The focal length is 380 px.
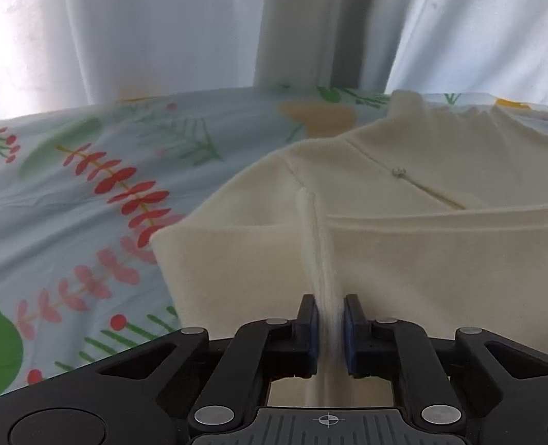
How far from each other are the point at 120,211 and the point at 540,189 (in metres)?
0.316

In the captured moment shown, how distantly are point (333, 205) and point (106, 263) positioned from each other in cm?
14.4

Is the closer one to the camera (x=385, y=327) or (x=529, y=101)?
(x=385, y=327)

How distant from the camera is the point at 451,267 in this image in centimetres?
18.5

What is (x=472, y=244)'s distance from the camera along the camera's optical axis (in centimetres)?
19.3

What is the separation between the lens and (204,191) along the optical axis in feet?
0.846

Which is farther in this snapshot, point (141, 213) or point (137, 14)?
point (137, 14)

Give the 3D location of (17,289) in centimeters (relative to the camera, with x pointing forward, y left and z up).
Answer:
(20.2, 16.5, -4.3)

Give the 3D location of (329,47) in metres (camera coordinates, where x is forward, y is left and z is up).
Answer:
(0.340, -0.049, 0.168)

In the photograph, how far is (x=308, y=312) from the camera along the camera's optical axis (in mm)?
116

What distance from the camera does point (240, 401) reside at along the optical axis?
66 millimetres

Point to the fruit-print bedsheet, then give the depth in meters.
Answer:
[69,201], 0.247 meters

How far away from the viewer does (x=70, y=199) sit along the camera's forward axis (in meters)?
0.248

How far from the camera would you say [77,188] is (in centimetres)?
25.4

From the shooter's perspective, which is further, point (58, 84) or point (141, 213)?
point (58, 84)

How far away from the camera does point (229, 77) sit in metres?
0.351

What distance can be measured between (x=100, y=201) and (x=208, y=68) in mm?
170

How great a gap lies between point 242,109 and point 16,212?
0.659ft

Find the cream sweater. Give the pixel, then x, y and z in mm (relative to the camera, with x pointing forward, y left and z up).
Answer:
[506,272], at (182, -126, -29)
